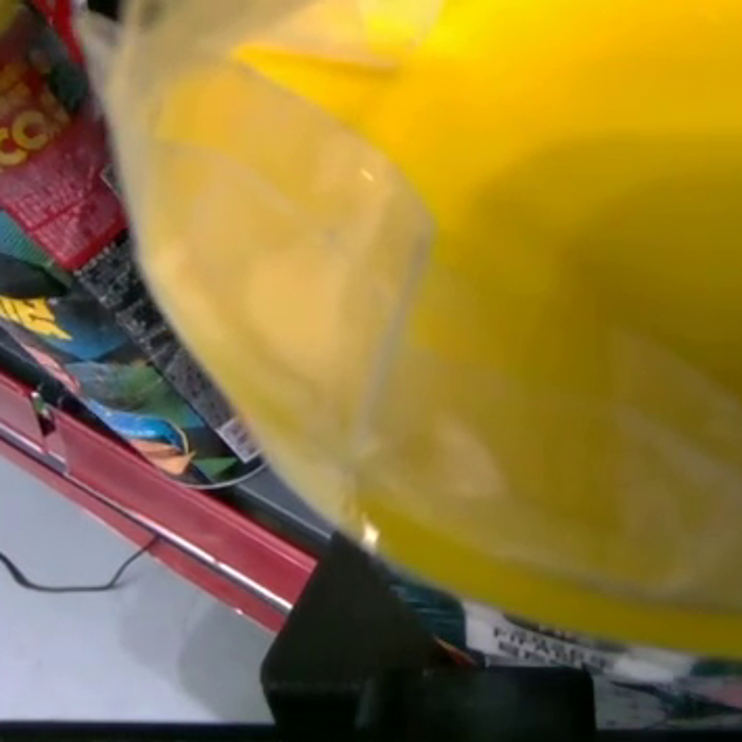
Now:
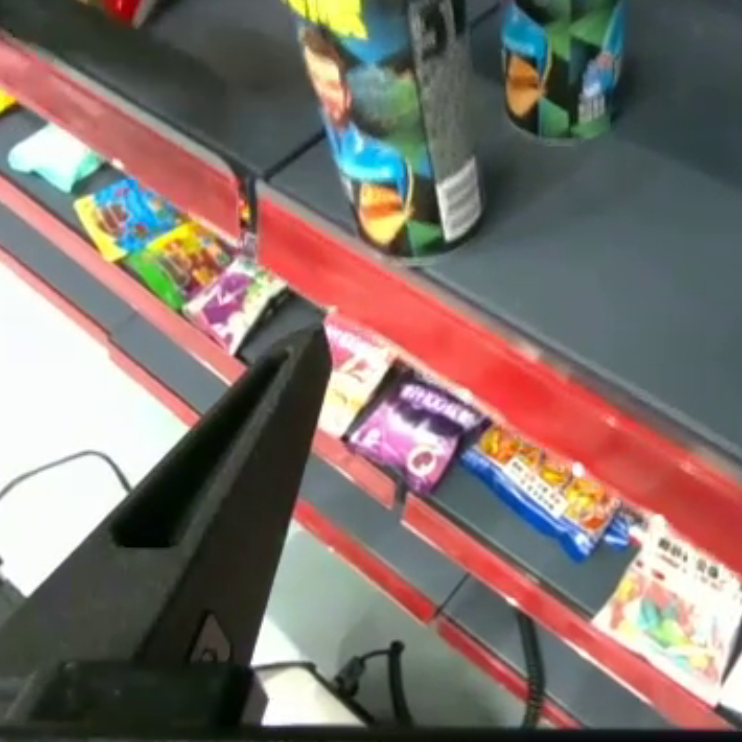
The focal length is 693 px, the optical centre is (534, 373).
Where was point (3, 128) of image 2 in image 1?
out of view
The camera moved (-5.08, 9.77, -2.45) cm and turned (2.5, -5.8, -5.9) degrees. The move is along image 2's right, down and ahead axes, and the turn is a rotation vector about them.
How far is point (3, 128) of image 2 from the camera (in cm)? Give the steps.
Match in image 1: out of view, so can't triangulate
Estimated depth ~ 106.9 cm
